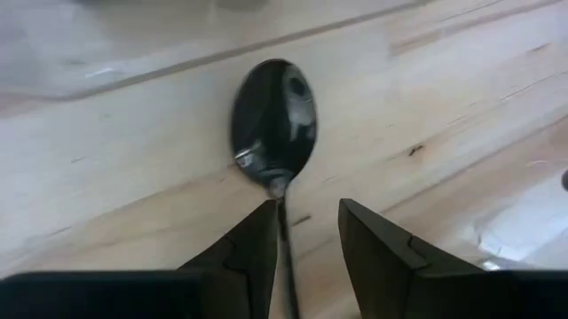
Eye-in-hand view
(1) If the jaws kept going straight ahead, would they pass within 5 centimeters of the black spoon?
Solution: yes
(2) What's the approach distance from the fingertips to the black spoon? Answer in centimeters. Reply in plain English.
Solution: For the fingertips to be even with the black spoon, the arm must advance 1.5 centimeters.
